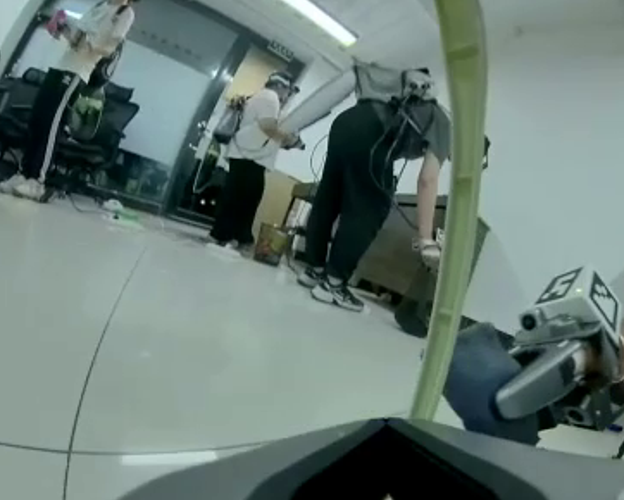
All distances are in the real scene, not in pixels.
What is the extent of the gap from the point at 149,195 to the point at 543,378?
11.676 ft

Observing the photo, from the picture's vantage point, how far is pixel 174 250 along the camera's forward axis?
1213 millimetres

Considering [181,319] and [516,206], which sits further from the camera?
[516,206]

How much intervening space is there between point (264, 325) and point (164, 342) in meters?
0.269

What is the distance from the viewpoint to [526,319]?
0.204 metres

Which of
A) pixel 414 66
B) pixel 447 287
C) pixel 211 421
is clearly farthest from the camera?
pixel 414 66

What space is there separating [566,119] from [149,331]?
227.0 centimetres

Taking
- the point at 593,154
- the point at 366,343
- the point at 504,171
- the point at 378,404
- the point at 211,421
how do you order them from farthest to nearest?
the point at 504,171 > the point at 593,154 > the point at 366,343 > the point at 378,404 > the point at 211,421

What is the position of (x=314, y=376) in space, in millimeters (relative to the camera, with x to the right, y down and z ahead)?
(-2, 222, 428)

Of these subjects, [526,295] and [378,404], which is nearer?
[378,404]

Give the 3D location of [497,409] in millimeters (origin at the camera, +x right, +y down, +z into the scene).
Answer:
(129, 113, 132)

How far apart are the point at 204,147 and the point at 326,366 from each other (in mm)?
3264

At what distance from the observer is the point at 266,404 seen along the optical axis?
313mm

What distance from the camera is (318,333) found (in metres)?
0.679

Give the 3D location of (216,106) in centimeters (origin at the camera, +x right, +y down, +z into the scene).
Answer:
(-118.6, -172.8, 305.6)

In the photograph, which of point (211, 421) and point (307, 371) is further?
point (307, 371)

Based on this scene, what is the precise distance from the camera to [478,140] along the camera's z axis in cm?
11.3

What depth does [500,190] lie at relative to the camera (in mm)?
1451

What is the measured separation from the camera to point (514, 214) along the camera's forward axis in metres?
1.329

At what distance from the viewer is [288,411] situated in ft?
1.011

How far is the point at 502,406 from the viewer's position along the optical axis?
0.418ft

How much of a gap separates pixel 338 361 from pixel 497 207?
1566 mm

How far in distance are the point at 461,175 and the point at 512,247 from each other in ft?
5.314
